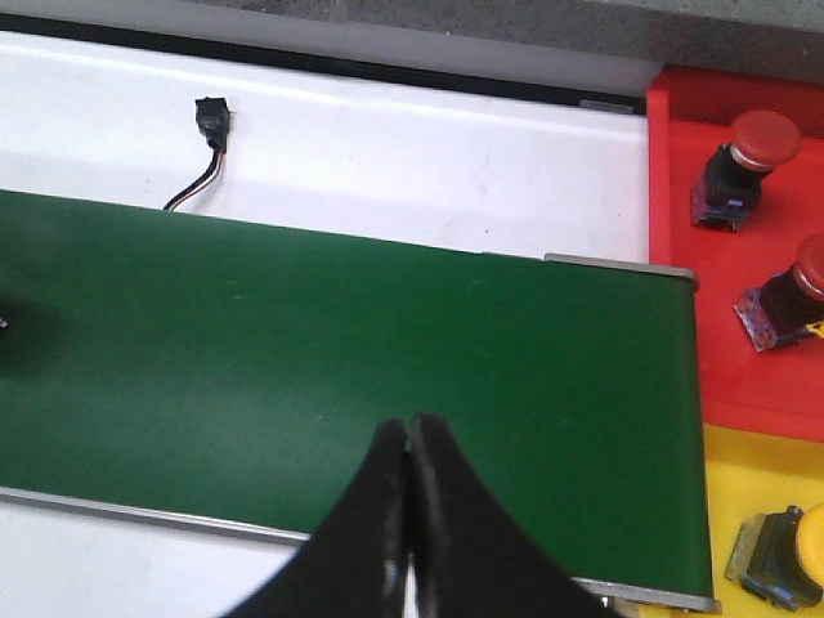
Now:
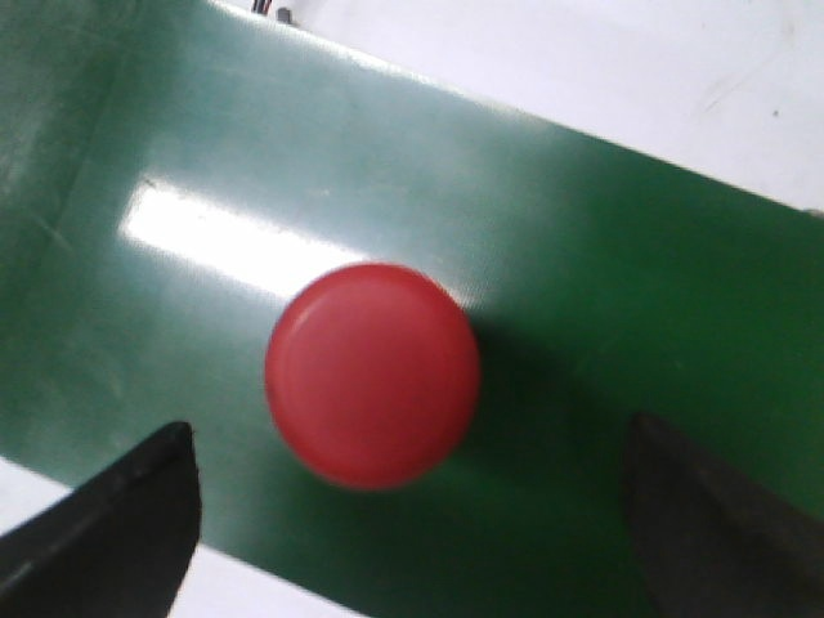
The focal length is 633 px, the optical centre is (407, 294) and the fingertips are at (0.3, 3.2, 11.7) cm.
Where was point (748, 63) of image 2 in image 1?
[465, 209]
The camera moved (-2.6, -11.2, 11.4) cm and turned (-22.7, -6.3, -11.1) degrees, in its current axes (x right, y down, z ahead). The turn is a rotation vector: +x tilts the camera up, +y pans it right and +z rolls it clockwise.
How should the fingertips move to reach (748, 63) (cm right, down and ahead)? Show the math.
Match in image 1: (465, 209)
Lens distortion: small
Corrected for the turn = (465, 209) rotated by (22.7, 6.3, 11.1) degrees = (596, -56)
Disparity in x = 596 − 748 = -152 px
Pixels from centre = 596 − 407 = 189 px
Depth = (focal length × move right − pixels from centre × move ahead) / disparity = (633 × (-2.6) − 189 × 11.4) / (-152) = (-1645.8 − 2154.6) / (-152) = -3800.4 / (-152) = 25.0 cm
Right of the camera ≈ 13.3 cm
Down from the camera ≈ -9.0 cm
Offset = (right, down, depth) − fingertips = (13.3, -9.0, 25.0) − (0.3, 3.2, 11.7) = (13.0, -12.2, 13.3) cm
If I closed now, would that point be between the fingertips? no
